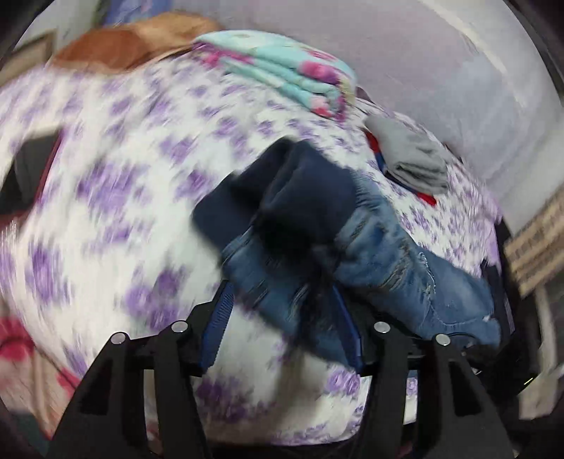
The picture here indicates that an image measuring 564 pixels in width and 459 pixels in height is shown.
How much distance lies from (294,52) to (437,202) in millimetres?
588

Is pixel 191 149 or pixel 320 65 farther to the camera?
pixel 320 65

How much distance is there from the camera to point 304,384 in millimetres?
129

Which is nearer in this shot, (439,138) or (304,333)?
(304,333)

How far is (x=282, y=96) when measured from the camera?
416 mm

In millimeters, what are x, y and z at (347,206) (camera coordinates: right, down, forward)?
(35, -13, 108)

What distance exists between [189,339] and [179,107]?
30.2 centimetres

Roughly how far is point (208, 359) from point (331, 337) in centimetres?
9.6

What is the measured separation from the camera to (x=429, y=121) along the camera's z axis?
0.653 meters

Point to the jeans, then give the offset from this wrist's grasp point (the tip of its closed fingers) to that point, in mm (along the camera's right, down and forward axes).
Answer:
[388,254], offset (55, -24, -31)

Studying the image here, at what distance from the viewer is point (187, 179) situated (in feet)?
0.607

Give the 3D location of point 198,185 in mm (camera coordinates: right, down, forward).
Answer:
(-75, -43, 186)

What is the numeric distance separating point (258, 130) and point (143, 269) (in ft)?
0.809

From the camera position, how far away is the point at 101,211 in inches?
4.99

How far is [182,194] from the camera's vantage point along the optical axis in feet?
0.570

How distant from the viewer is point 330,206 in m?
0.108

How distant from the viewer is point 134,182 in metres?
0.156

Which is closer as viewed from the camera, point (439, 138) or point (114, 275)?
point (114, 275)
